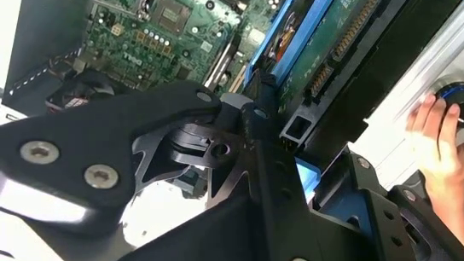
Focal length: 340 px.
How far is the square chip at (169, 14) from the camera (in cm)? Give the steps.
True size ≈ 4.2 cm
Edge pixels: (155, 7), (185, 22)
Size in the image = √((185 - 155)² + (22 - 7)²) = 34 px
Distance = focal length × true size / size in the image = 340 × 4.2 / 34 = 42.0 cm
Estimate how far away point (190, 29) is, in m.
0.440
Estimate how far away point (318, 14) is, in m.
0.131
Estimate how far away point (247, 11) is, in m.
0.423
